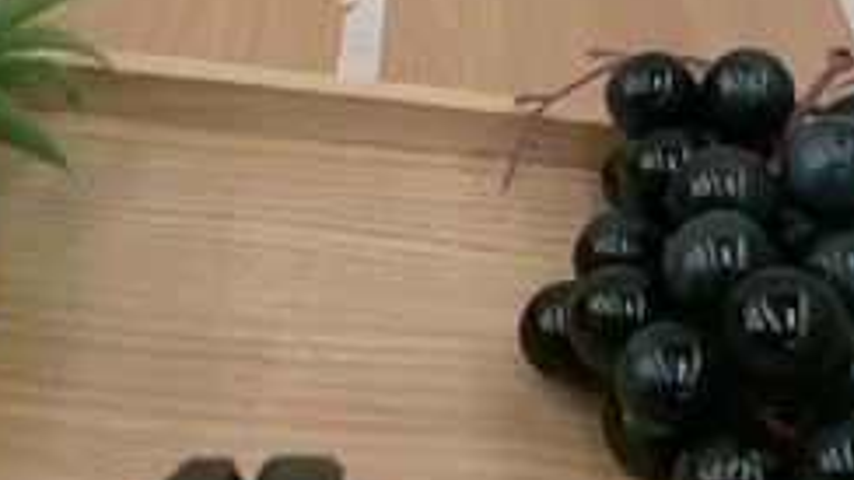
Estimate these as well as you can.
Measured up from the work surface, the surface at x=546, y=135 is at 18 mm.
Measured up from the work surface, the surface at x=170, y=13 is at 0 mm.
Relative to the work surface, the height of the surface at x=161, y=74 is 24 mm.
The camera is 218 mm above the work surface.
